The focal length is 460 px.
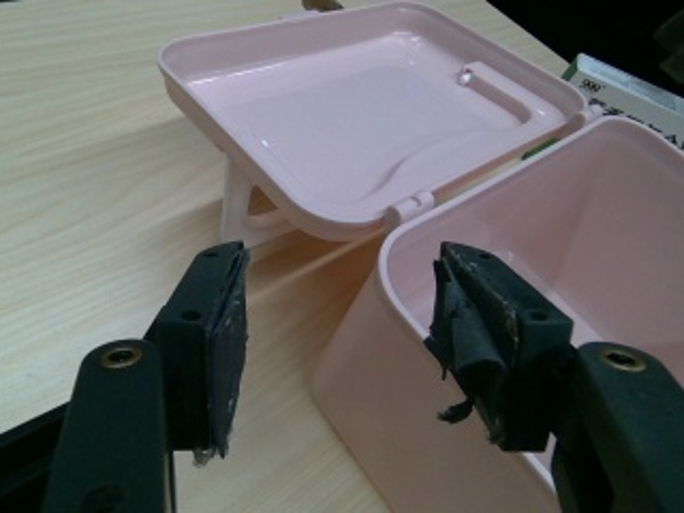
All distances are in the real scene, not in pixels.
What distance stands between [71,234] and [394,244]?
20.9cm

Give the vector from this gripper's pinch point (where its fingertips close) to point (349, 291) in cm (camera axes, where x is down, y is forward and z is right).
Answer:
(1.7, 19.4, 0.4)

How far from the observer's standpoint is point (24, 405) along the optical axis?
0.213m

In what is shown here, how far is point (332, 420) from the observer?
0.245 metres

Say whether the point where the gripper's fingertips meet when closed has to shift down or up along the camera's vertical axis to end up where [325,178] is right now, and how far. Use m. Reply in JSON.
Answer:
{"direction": "up", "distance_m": 0.045}

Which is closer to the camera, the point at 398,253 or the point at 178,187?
the point at 398,253

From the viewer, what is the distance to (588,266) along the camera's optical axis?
32.6 centimetres

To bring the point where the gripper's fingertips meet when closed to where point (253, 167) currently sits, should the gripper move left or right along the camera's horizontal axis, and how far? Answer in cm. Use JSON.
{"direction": "left", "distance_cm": 3.9}

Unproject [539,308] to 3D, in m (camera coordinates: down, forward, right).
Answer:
(0.009, 0.080, 0.033)

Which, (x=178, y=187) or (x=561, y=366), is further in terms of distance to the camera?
(x=178, y=187)

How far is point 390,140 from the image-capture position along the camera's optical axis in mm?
261

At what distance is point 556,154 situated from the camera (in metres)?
0.248

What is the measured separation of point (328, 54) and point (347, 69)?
0.060ft

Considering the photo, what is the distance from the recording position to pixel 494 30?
583 millimetres

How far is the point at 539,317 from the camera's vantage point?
0.080m

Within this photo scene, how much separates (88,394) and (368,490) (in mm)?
215

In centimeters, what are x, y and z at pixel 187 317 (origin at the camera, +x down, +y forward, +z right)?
(1.0, 7.5, -2.6)

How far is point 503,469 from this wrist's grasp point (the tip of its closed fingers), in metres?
0.088

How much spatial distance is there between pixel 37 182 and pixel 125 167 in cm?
5.5

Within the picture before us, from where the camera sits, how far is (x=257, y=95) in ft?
0.854

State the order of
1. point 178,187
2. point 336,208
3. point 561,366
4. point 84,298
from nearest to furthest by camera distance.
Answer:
point 561,366 < point 336,208 < point 84,298 < point 178,187

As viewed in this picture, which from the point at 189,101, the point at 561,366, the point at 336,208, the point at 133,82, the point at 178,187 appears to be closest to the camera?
the point at 561,366

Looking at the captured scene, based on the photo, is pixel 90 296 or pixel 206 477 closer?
pixel 206 477

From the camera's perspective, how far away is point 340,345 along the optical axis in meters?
0.209

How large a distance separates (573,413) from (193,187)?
0.948 ft

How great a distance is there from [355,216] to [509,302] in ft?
0.355

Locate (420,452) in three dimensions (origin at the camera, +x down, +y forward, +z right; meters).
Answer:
(0.081, 0.194, 0.032)
